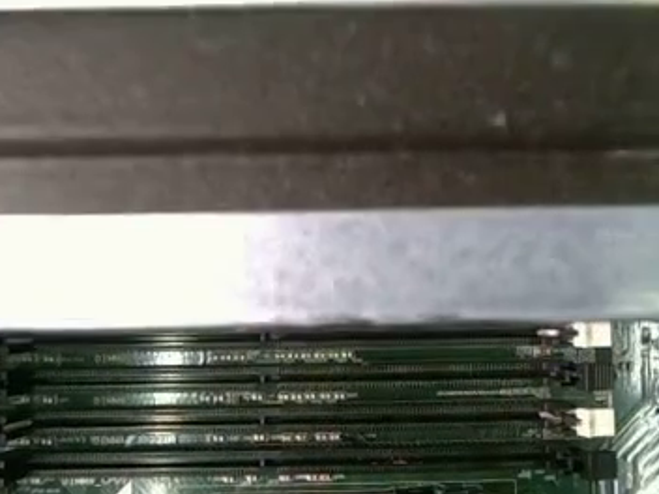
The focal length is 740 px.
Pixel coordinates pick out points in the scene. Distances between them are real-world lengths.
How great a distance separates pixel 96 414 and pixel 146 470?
0.062 ft

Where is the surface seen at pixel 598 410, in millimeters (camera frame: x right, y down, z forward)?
(63, 38, 168)

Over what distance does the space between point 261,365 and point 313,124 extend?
0.153 m

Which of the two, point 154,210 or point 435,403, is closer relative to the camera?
point 154,210

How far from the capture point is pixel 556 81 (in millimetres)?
41

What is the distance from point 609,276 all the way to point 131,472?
0.169m

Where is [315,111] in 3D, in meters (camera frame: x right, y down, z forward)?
(-0.001, -0.008, 0.042)

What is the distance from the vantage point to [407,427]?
7.31 inches

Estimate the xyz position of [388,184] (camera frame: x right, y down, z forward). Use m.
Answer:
(0.003, -0.004, 0.043)

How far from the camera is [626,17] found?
4.1 cm

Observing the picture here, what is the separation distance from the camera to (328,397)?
0.616 ft

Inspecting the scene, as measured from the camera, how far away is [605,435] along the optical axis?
16.8 centimetres

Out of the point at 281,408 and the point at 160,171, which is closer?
the point at 160,171

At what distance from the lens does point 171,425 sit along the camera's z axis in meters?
0.190

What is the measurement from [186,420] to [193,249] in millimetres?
155

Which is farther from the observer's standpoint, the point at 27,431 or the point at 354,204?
the point at 27,431

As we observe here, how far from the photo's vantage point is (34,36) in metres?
0.043

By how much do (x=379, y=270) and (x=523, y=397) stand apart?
0.153 m

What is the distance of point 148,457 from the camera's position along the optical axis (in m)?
0.190

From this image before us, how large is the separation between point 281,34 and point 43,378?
0.171 metres

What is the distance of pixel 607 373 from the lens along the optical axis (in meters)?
0.171
